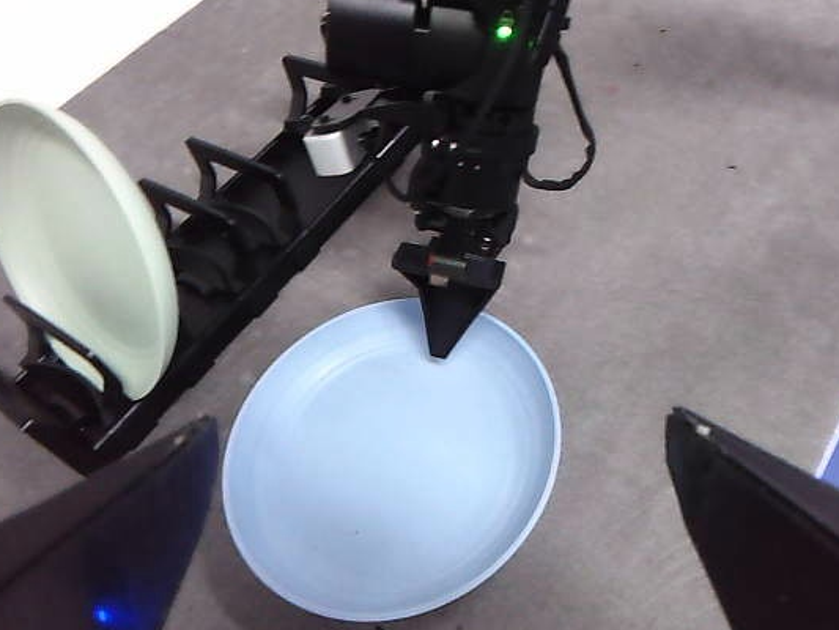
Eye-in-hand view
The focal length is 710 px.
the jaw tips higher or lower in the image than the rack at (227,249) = lower
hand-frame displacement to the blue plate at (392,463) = 3.0 cm left, then 17.4 cm down, then 24.8 cm forward
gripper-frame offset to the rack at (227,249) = 16.2 cm left, then 8.7 cm down, then 39.9 cm forward
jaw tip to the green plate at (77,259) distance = 43.6 cm
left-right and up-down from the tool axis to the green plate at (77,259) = 24.8 cm left, then 7.8 cm down
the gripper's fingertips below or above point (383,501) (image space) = above
